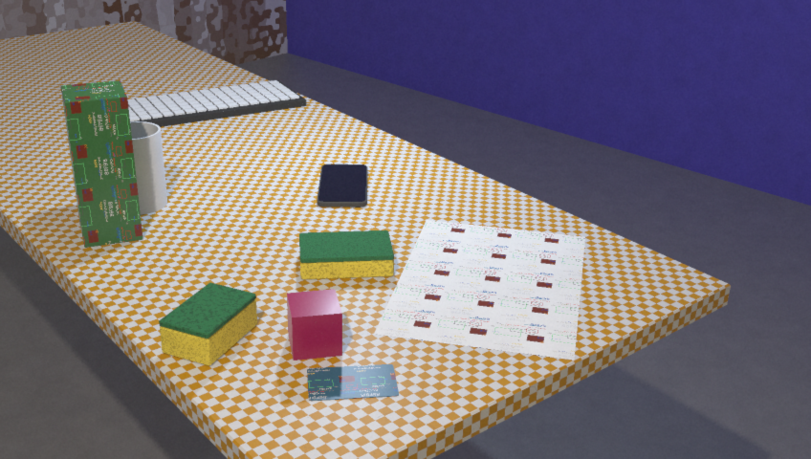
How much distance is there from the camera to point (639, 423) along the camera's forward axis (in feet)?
6.605

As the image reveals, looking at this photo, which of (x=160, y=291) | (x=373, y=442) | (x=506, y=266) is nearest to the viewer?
(x=373, y=442)

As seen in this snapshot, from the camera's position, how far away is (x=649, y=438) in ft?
6.452

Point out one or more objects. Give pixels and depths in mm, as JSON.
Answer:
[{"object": "card", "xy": [352, 382], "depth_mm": 919}, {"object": "phone", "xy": [342, 185], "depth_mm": 1344}]

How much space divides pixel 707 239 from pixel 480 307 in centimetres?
196.2

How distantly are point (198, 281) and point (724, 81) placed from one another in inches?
98.48

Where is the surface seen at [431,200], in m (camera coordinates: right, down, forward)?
(0.037, -0.041, 1.325)

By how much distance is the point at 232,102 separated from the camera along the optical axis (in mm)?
1648

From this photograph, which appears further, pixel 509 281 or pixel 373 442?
pixel 509 281

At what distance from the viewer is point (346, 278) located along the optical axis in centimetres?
111.2

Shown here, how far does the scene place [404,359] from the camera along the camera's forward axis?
0.960 meters

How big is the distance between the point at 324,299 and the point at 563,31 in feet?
9.100

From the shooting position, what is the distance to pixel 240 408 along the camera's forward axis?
2.883 feet

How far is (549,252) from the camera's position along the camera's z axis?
118.3 cm

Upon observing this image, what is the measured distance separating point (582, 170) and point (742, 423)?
144.6cm

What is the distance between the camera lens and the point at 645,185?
320.8cm

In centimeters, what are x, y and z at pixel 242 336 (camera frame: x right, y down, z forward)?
(-17.0, 11.1, 98.7)

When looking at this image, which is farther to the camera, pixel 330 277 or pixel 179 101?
pixel 179 101
